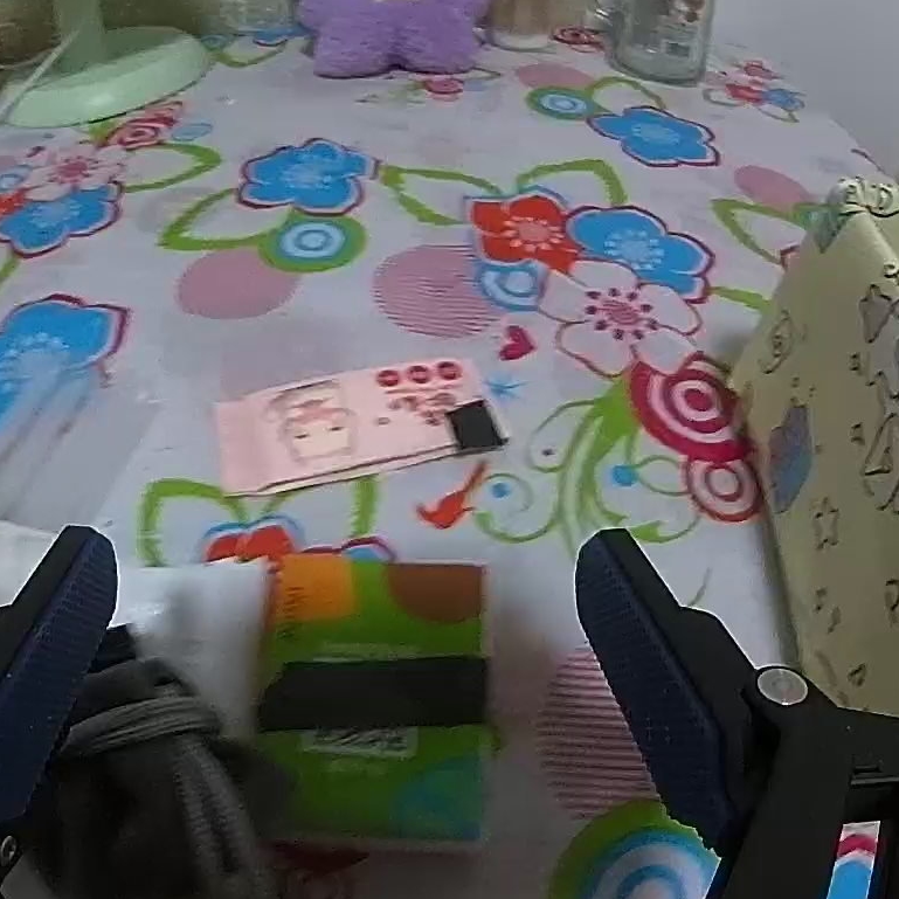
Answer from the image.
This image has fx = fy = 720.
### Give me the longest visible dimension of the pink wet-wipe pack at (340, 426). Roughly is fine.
4 inches

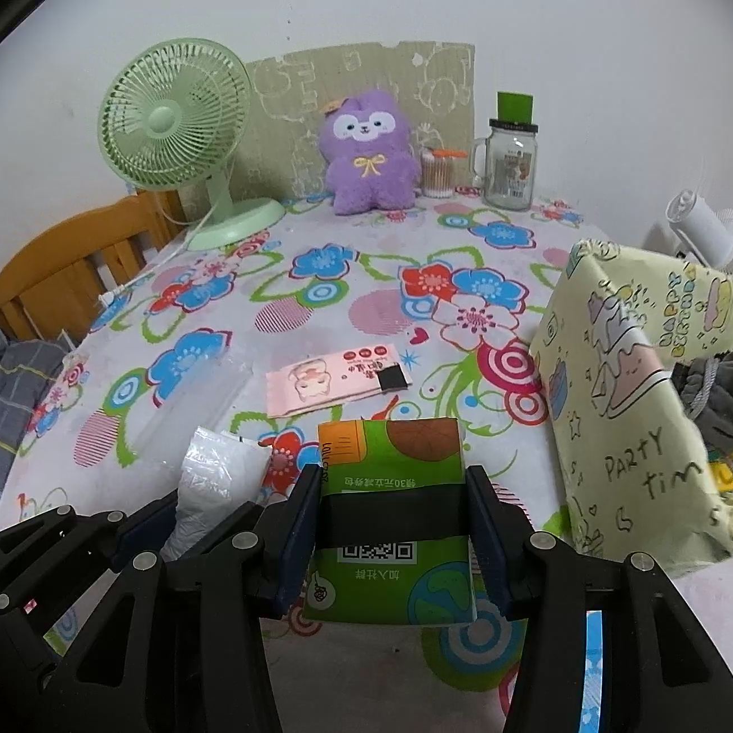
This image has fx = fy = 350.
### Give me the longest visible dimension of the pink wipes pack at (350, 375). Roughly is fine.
4 inches

